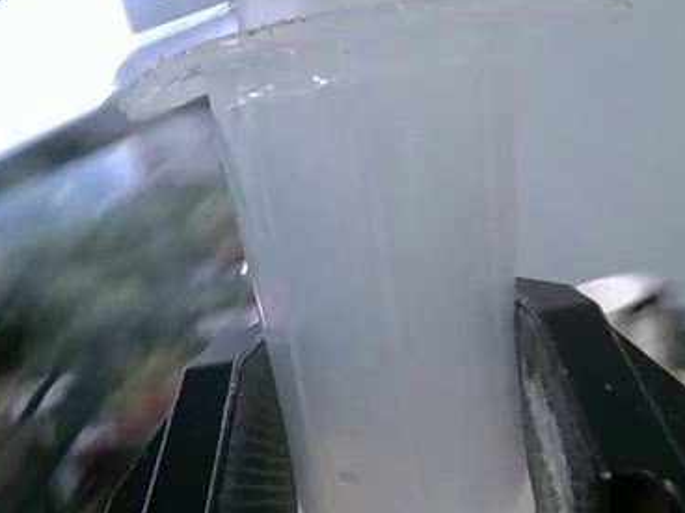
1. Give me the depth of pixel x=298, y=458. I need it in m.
0.094 m.
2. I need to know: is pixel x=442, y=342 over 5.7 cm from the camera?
Yes.
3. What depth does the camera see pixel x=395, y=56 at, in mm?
76 mm.
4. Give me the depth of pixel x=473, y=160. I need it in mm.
81 mm.
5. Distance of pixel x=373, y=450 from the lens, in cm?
8.9 cm.
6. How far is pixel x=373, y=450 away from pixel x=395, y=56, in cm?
4.6 cm.
